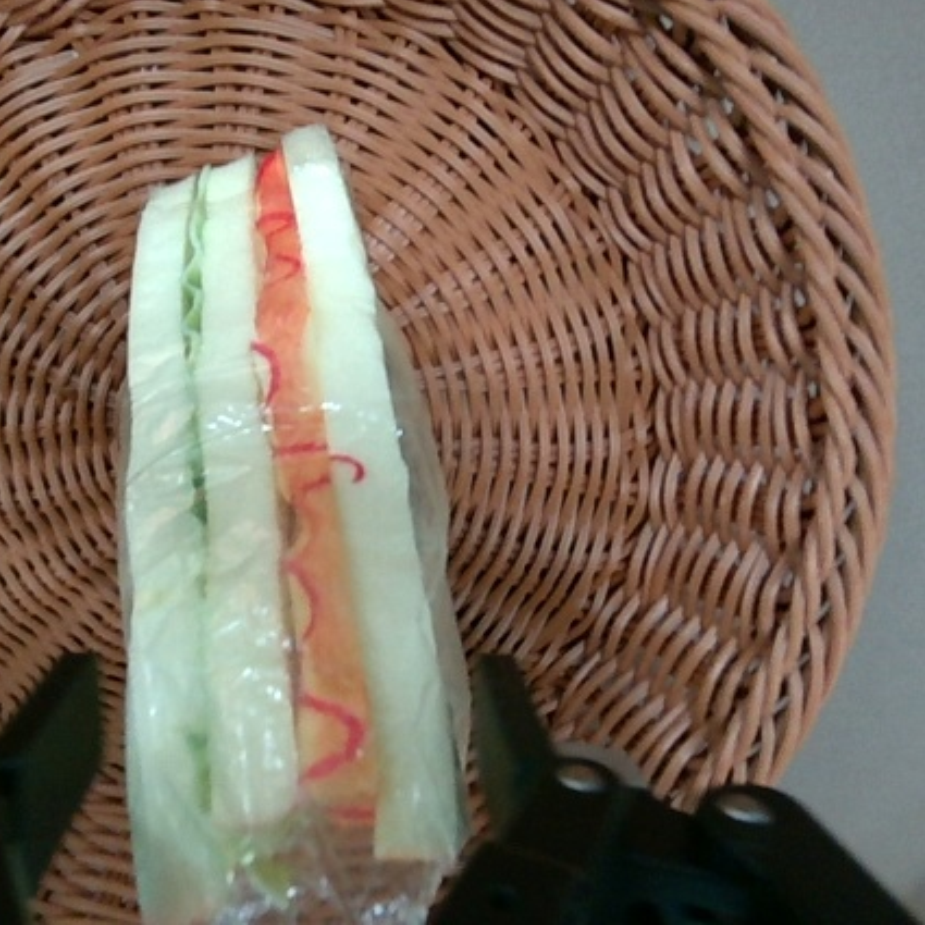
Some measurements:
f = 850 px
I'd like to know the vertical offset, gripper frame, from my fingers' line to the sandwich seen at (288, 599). Move 3.0cm up.
